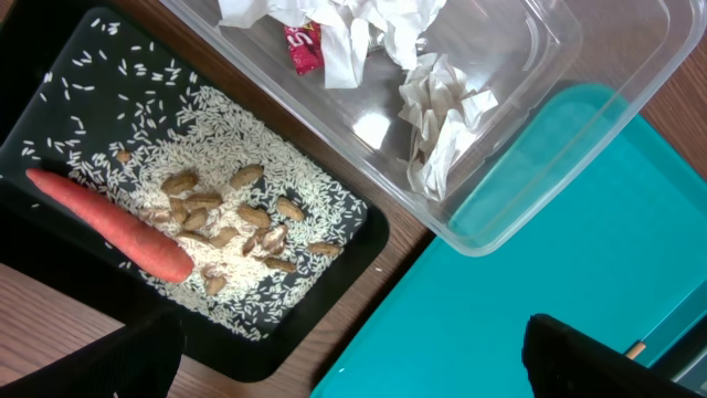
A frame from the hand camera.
The red wrapper is where the carrot has to end up. Which way does it move, left or right?
Answer: right
Is the red wrapper narrower than 40 mm or not? (Y/N)
Answer: Y
Given a maximum jaw aperture of 36 mm, is the carrot narrow enough to be grasped between the jaws? (Y/N)
Answer: Y
How far should the red wrapper at 303,37 move left/right, up/down and forward/back, in the camera's frame, to reach where the black tray at 55,250 is? A rough figure will do.
Answer: left: 197 mm, down: 141 mm, forward: 48 mm
